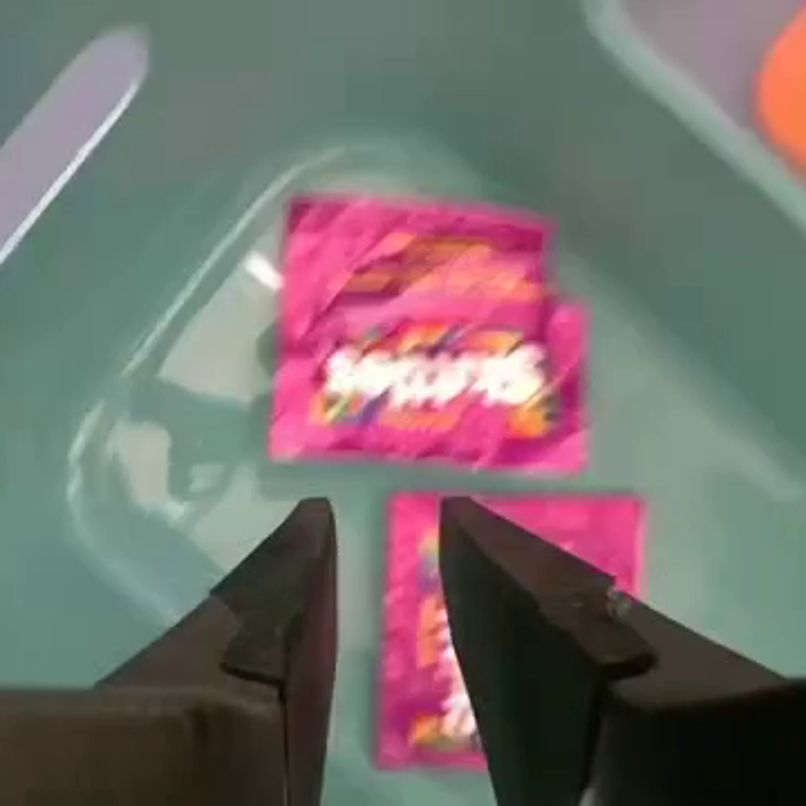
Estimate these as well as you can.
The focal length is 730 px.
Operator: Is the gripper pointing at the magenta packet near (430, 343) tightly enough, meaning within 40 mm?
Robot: Yep.
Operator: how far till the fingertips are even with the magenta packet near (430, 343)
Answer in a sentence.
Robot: Depth-wise, along the approach, the magenta packet near (430, 343) lies in front of the fingers by 105 mm.
